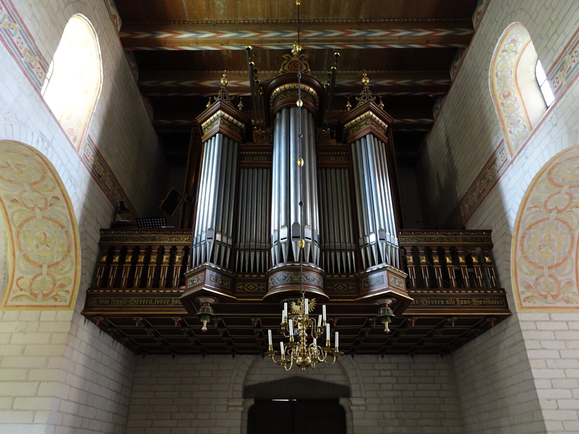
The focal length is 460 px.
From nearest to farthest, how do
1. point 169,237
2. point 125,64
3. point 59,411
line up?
point 59,411, point 169,237, point 125,64

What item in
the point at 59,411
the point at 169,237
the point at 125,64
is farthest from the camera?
the point at 125,64

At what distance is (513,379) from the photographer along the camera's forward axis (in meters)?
6.70

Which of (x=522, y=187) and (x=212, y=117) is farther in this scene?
(x=212, y=117)

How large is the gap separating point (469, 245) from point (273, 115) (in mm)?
3991

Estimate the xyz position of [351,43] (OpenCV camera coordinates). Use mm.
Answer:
(1186, -3352, 8945)

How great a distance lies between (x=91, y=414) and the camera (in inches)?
280

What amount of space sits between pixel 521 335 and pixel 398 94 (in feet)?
18.9

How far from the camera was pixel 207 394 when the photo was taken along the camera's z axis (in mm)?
8828

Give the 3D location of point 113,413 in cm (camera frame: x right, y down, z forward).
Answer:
(-302, 336, 795)

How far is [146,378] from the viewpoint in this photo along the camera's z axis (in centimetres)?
898

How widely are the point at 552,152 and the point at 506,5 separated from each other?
2.88 metres

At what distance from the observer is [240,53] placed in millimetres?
9641

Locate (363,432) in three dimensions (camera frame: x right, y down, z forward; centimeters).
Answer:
(134, 394, 847)

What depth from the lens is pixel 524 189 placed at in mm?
6559

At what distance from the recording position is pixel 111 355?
26.0 ft

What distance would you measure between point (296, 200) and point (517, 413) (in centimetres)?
436

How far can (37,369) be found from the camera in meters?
6.28

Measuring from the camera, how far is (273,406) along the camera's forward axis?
29.5ft

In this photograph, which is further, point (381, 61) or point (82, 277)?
point (381, 61)

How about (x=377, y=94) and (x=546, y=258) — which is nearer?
(x=546, y=258)

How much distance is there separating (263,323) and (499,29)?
20.0ft

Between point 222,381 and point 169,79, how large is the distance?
623 cm
